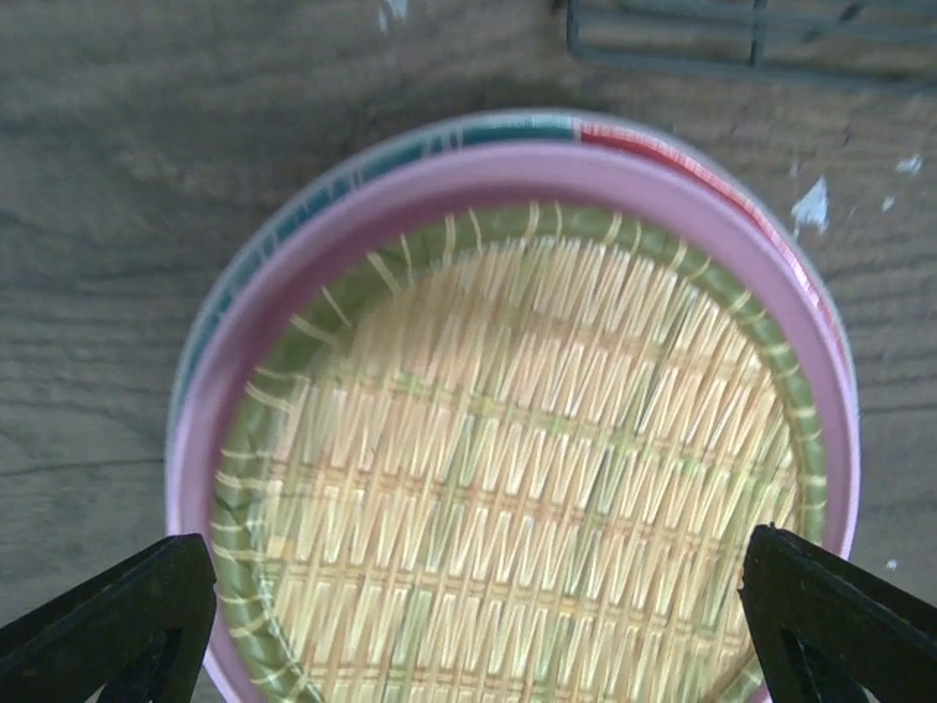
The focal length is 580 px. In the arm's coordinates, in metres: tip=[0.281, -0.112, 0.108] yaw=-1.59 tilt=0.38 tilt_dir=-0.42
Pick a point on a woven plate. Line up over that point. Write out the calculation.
Woven plate: pixel (508, 453)
Spot straight below the gripper: (439, 455)
Gap right in the image ~ 0.021 m
Gap up in the image ~ -0.001 m
Image right, in the arm's axes = (cos(yaw), sin(yaw)) = (cos(-1.59), sin(-1.59)) = (-0.019, -1.000)
Image up, in the arm's axes = (-sin(yaw), cos(yaw)) = (1.000, -0.019)
Move = gap right * image right + gap up * image up = 0.021 * (-0.019, -1.000) + (-0.001) * (1.000, -0.019) = (-0.001, -0.021) m
Goal = tip + move = (0.281, -0.112) + (-0.001, -0.021) = (0.280, -0.133) m
Distance to move = sqrt((-0.001)**2 + (-0.021)**2) = 0.021 m
Lined up before moving (within 0.02 m)? 0.021 >= 0.02, so no
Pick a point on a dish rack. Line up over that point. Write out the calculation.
Dish rack: pixel (835, 43)
Spot straight below the gripper: (439, 455)
Gap right in the image ~ 0.145 m
Gap up in the image ~ 0.135 m
Image right, in the arm's axes = (cos(yaw), sin(yaw)) = (cos(-1.59), sin(-1.59)) = (-0.019, -1.000)
Image up, in the arm's axes = (-sin(yaw), cos(yaw)) = (1.000, -0.019)
Move = gap right * image right + gap up * image up = 0.145 * (-0.019, -1.000) + 0.135 * (1.000, -0.019) = (0.132, -0.148) m
Goal = tip + move = (0.281, -0.112) + (0.132, -0.148) = (0.413, -0.260) m
Distance to move = sqrt(0.132**2 + (-0.148)**2) = 0.198 m
Lined up before moving (within 0.02 m)? 0.198 >= 0.02, so no
